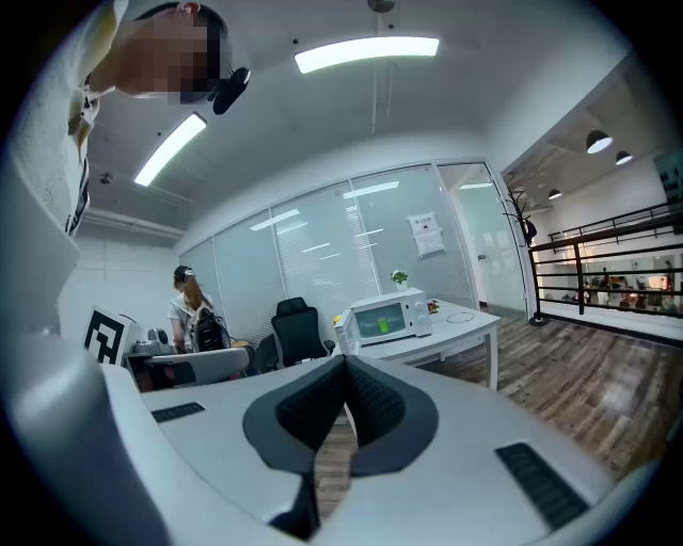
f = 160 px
Depth reading at the green cup in m? Leave out the unit. Not visible? Then just say "not visible". Answer: 0.97
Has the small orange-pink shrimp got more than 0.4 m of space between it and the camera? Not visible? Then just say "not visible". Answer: not visible
